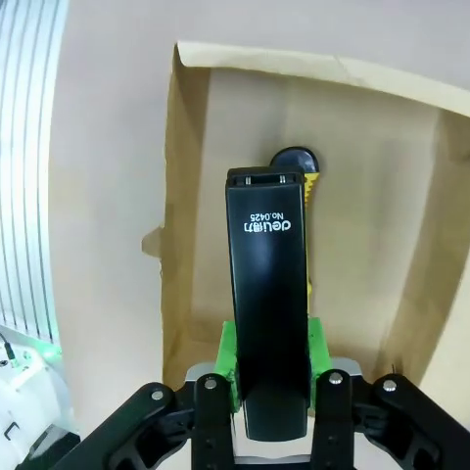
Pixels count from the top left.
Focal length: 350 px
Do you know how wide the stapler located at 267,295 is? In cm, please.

approx. 2.5 cm

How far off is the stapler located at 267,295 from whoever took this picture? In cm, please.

approx. 11.8 cm

